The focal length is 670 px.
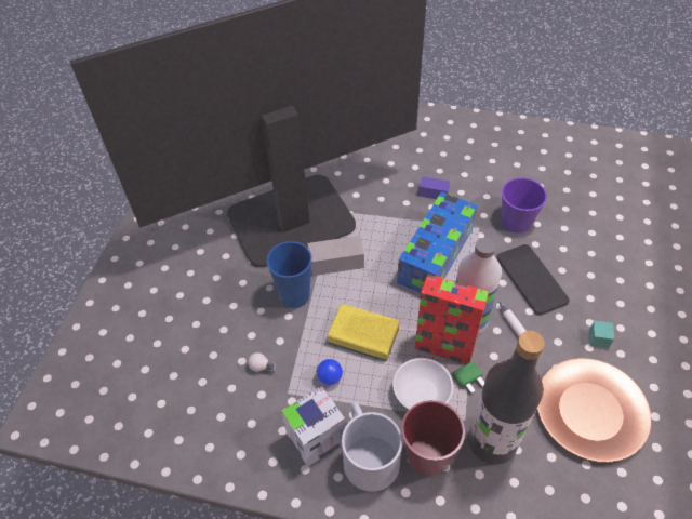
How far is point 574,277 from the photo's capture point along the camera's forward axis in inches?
47.59

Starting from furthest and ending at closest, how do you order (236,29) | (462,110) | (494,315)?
(462,110) → (494,315) → (236,29)

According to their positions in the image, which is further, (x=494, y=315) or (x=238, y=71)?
(x=494, y=315)

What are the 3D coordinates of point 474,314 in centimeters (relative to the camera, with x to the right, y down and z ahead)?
(19.0, 8.1, 98.6)

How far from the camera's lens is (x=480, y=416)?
93.0 centimetres

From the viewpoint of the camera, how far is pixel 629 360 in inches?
43.47

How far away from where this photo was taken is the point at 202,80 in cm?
97.9

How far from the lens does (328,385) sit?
109.0 cm

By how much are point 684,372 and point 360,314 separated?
0.540 m

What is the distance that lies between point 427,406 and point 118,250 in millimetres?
674

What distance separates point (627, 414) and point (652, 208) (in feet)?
1.516

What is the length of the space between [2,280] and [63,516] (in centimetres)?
87.4

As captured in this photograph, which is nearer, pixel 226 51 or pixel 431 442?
pixel 226 51

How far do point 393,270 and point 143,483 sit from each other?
552mm

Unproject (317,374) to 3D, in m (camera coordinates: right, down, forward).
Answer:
(-0.046, 0.186, 1.072)

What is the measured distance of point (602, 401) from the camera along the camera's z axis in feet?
3.467

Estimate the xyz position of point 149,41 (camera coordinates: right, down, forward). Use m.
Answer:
(-0.265, -0.294, 0.898)

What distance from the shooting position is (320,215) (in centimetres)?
130.0

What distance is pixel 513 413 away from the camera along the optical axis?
0.860m

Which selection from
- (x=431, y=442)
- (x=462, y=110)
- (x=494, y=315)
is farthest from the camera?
(x=462, y=110)

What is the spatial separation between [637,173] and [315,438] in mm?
876

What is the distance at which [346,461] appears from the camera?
943 millimetres
